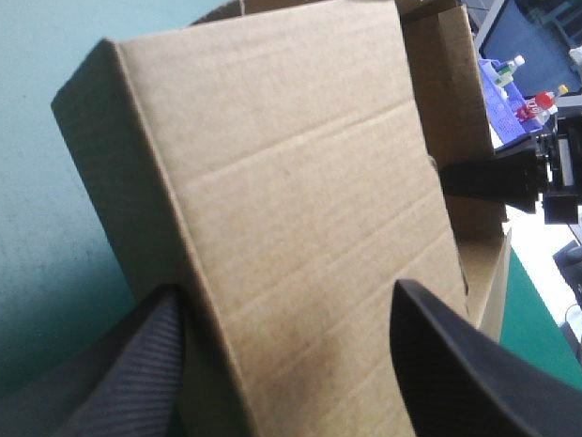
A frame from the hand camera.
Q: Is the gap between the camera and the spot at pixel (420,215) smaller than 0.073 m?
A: no
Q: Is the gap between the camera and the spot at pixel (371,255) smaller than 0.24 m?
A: yes
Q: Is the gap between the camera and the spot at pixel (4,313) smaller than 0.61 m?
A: yes
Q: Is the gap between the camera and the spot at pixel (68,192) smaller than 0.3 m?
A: no
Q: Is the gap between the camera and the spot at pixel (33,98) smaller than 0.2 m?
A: no
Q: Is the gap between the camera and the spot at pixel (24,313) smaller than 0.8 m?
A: yes
